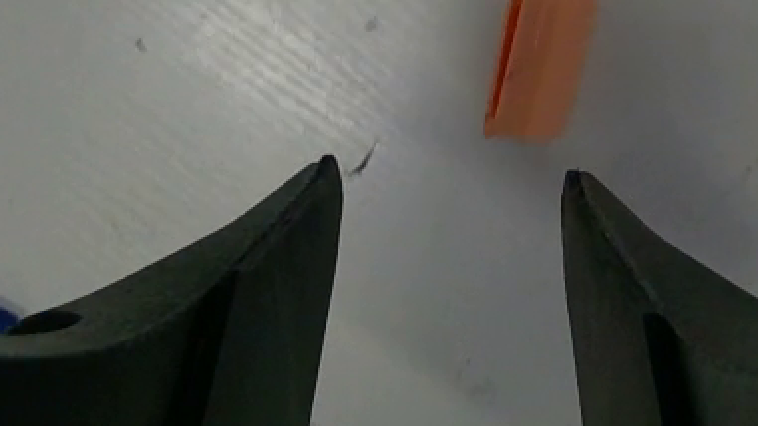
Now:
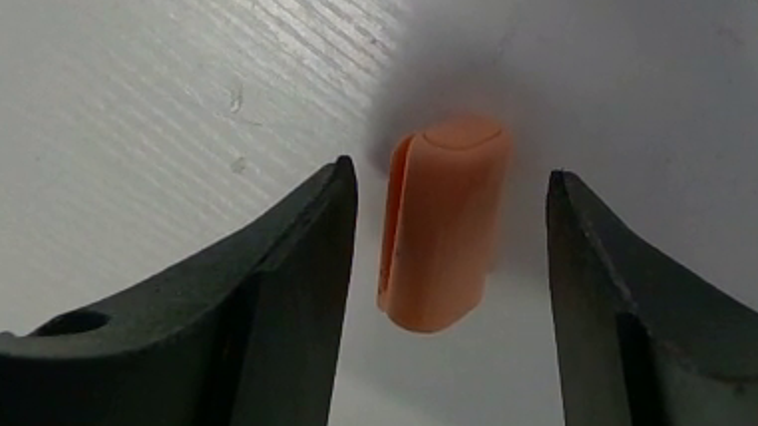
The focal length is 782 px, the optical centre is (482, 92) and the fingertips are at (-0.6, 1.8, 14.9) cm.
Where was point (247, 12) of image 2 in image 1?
out of view
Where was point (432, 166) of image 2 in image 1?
[545, 2]
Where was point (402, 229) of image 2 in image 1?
[514, 61]
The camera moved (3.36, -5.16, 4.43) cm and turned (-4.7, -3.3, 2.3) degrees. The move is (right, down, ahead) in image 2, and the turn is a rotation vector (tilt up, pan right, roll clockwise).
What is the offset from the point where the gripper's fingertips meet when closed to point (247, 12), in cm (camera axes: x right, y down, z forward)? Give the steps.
In image 1: out of view, so can't triangulate
Estimated depth ≈ 15.6 cm
Right of the camera = (x − centre x) × depth / focal length = (247 − 482) × 15.6 / 782 = -4.7 cm
Down from the camera = (y − centre y) × depth / focal length = (12 − 92) × 15.6 / 782 = -1.6 cm
From the fingertips = (right, down, depth) − fingertips = (-4.7, -1.6, 15.6) − (-0.6, 1.8, 14.9) = (-4.1, -3.4, 0.7) cm
Is that point where the fingertips would close? no
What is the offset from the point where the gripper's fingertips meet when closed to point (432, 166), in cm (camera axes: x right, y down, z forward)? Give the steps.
In image 1: (545, 2)
Lens distortion: small
Corrected for the turn = (545, 2) rotated by (4.7, 3.3, -2.3) degrees = (587, -68)
Parallax in y = -68 − 166 = -234 px
Pixels from centre = -68 − 92 = -160 px
Depth = (focal length × move down − pixels from centre × move ahead) / parallax = (782 × (-5.16) − (-160) × 4.43) / (-234) = (-4035.12 − (-708.8)) / (-234) = -3326.32 / (-234) = 14.2 cm
Right of the camera = (x − centre x) × depth / focal length = (432 − 482) × 14.2 / 782 = -0.9 cm
Down from the camera = (y − centre y) × depth / focal length = (166 − 92) × 14.2 / 782 = 1.3 cm
From the fingertips = (right, down, depth) − fingertips = (-0.9, 1.3, 14.2) − (-0.6, 1.8, 14.9) = (-0.3, -0.5, -0.7) cm
Is that point where the fingertips would close? yes
